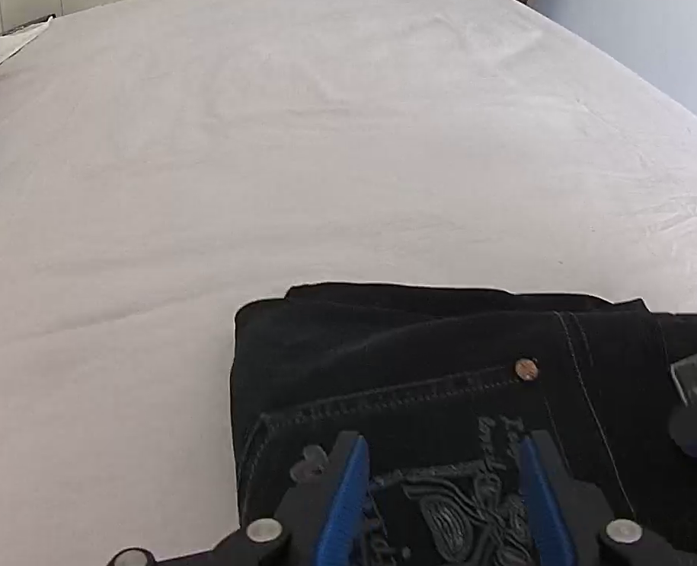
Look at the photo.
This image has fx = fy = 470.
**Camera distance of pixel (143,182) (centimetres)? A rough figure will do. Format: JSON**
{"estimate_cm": 39}

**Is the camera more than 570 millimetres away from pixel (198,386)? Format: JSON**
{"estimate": false}

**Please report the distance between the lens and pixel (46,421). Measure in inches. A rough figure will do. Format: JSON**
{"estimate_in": 9}

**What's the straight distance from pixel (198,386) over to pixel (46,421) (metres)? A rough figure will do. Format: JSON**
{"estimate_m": 0.10}

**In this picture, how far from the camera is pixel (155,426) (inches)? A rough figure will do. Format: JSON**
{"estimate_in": 9}

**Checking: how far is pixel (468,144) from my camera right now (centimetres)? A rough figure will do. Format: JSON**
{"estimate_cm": 43}

